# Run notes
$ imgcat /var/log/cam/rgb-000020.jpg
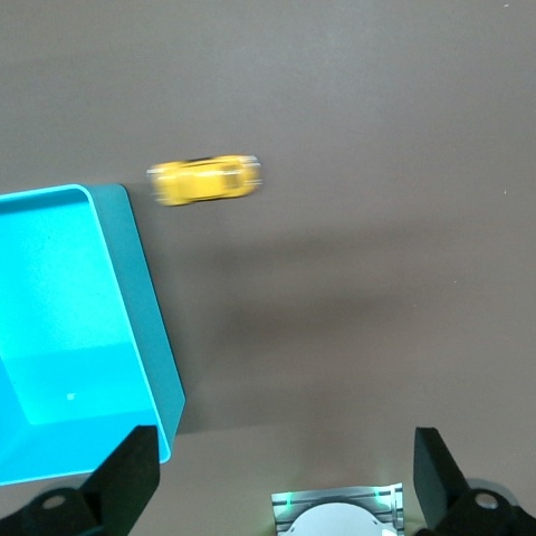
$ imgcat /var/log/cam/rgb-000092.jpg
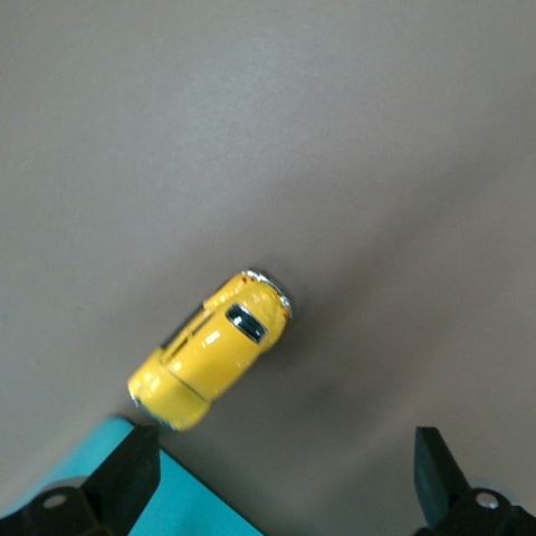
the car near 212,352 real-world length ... 101 mm
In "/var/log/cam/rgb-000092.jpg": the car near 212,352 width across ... 44 mm
